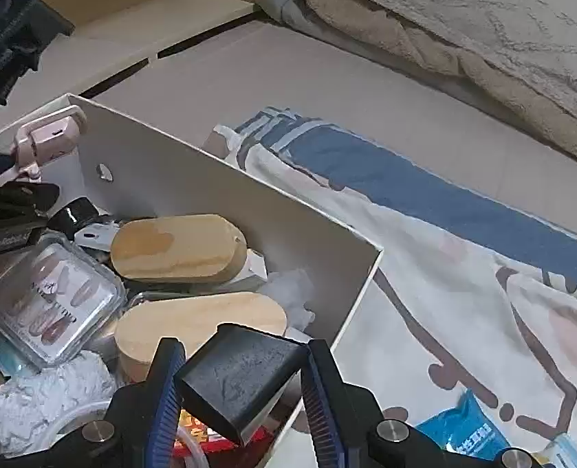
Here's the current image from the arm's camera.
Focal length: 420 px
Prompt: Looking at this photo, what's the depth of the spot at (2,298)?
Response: around 21.7 cm

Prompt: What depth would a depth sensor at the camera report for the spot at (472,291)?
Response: around 32.8 cm

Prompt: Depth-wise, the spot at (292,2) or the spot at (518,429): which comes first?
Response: the spot at (518,429)

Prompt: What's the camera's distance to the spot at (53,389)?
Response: around 17.4 cm

